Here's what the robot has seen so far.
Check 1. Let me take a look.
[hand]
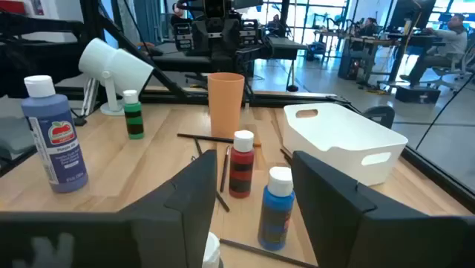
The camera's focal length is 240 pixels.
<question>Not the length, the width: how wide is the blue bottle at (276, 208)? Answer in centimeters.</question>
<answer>3 centimeters</answer>
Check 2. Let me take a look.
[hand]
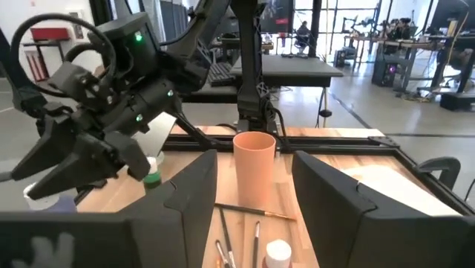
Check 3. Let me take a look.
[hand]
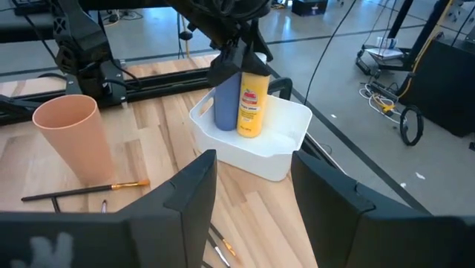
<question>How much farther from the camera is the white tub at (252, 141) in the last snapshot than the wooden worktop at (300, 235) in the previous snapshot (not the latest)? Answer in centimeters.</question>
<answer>9 centimeters</answer>
